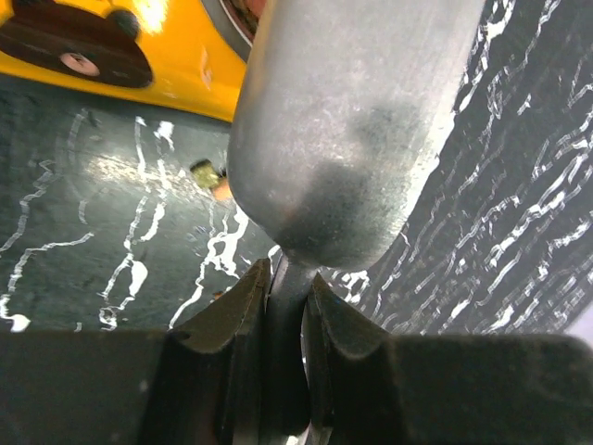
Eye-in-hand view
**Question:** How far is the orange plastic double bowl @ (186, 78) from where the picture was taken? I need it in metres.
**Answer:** I'd say 0.145 m.

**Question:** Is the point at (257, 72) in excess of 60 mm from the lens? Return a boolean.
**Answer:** true

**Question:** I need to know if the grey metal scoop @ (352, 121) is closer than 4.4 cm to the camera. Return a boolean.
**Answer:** false

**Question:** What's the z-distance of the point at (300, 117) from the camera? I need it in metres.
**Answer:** The depth is 0.086 m.

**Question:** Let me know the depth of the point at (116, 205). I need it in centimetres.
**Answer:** Roughly 20.1 cm.

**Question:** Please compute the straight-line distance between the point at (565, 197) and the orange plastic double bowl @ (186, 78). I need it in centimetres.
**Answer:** roughly 43.1 cm

